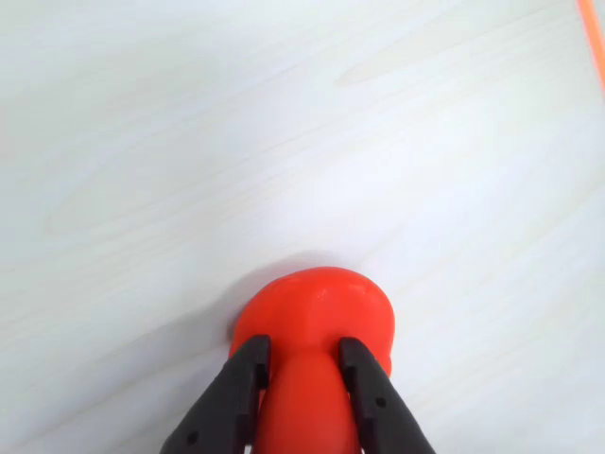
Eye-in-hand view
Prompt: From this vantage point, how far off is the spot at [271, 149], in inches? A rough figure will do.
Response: Its depth is about 6in.

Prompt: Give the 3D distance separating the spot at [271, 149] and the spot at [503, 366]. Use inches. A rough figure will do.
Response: It's about 6in.

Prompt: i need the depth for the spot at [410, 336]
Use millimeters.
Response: Somewhere near 157mm.

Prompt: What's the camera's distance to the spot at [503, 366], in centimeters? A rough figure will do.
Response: Looks like 17cm.

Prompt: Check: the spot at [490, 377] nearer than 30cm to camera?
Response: yep

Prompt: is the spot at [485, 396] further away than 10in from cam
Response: nope

